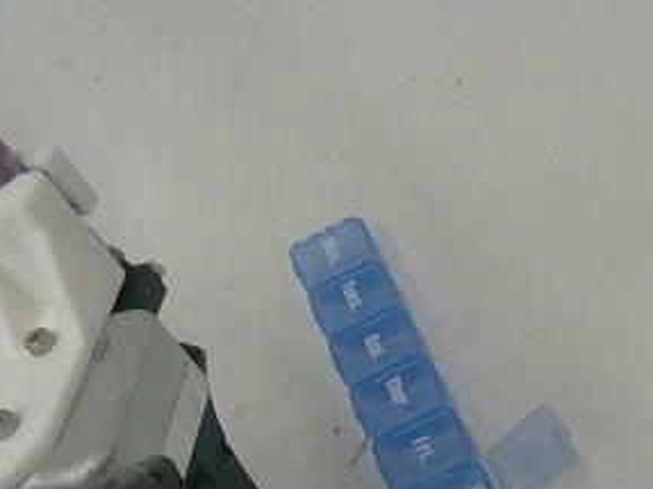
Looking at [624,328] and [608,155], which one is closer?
[624,328]

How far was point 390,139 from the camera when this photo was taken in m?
0.491

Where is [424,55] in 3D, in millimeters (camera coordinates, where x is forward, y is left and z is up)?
(517, -57, 106)

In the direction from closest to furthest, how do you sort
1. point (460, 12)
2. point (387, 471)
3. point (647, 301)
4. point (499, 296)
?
point (387, 471), point (647, 301), point (499, 296), point (460, 12)

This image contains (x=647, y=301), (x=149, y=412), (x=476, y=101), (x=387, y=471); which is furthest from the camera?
(x=476, y=101)

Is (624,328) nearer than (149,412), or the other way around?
(149,412)

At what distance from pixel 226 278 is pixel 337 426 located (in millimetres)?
111

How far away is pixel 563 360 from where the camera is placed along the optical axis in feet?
1.267

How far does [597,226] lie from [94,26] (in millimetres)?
371

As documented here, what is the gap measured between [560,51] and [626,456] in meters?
0.235

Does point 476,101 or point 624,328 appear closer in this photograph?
point 624,328

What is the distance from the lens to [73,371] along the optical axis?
0.559 ft

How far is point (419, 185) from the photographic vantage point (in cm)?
46.8

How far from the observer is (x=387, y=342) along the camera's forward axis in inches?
15.58

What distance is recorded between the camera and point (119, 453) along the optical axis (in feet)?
0.533

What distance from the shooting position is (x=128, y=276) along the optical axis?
0.189m

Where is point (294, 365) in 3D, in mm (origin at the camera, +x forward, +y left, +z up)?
(432, 15, -59)

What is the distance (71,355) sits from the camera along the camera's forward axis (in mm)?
172

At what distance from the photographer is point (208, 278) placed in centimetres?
48.0

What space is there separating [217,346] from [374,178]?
121mm

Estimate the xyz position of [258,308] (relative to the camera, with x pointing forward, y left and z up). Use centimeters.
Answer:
(45.9, 3.4, -3.3)

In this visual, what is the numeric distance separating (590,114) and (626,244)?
0.082m

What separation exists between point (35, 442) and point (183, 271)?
32.7 centimetres
